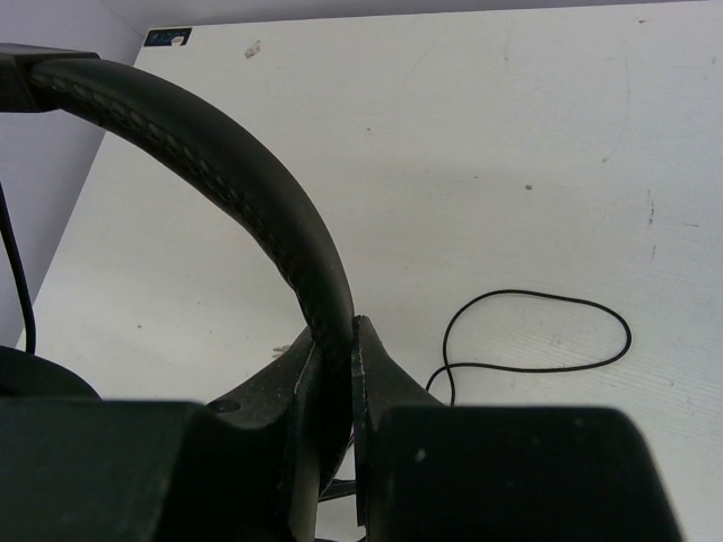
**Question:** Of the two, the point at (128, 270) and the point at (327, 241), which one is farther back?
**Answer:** point at (128, 270)

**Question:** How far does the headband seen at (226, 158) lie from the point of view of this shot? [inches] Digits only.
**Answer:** 3.6

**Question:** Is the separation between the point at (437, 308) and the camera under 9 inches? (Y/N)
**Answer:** N

